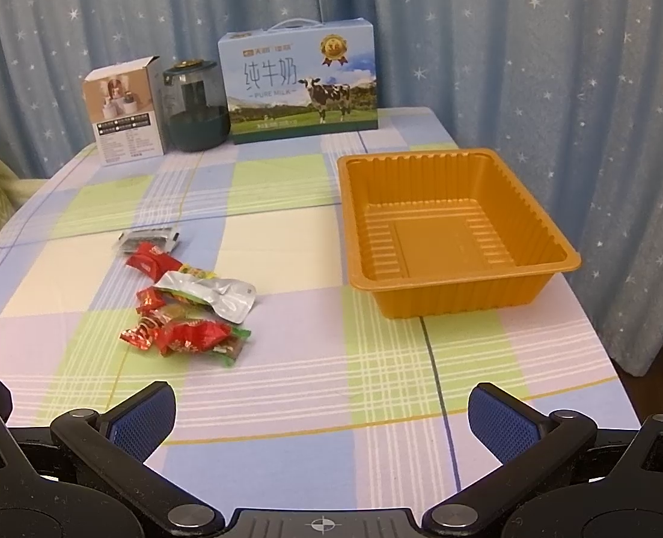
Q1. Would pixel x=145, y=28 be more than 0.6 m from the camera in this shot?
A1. yep

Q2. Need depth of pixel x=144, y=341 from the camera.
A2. 0.404 m

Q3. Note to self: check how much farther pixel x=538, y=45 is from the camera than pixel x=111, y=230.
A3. 0.204 m

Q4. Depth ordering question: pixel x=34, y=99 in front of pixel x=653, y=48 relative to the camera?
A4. nope

